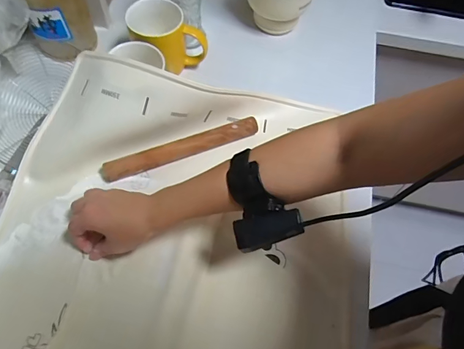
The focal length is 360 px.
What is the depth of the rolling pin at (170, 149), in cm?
51.7
